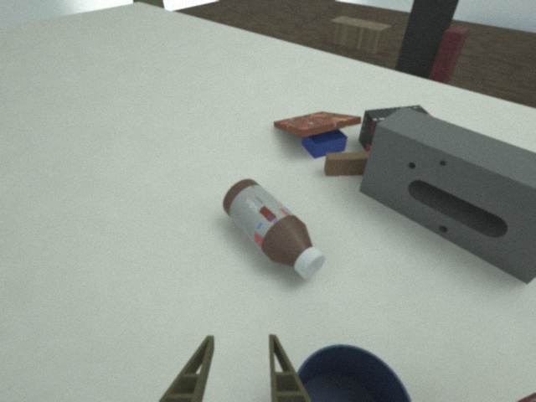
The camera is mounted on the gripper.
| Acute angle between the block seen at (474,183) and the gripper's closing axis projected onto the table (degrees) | 47 |
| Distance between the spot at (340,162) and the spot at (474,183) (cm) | 16.6 |
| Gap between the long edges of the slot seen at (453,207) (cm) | 2.9 |
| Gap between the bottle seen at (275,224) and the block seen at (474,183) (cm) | 12.2 |
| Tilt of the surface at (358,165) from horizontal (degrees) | 90 |
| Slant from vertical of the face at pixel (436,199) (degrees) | 90 |
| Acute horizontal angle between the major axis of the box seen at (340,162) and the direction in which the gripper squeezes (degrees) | 1 |
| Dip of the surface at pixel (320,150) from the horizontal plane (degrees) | 90 |
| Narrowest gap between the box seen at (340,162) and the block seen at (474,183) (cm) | 0.6 |
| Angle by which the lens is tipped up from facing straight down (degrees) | 46 |
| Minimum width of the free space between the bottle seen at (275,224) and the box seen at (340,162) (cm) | 10.9 |
